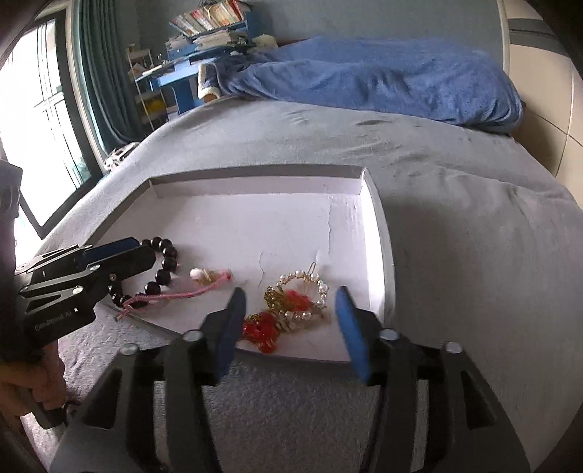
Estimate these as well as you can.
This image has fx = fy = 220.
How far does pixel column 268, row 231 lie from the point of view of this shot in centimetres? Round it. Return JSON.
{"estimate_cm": 21}
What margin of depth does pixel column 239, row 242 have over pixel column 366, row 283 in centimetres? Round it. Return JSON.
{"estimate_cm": 5}
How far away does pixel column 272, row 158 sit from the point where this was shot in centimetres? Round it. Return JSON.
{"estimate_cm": 34}
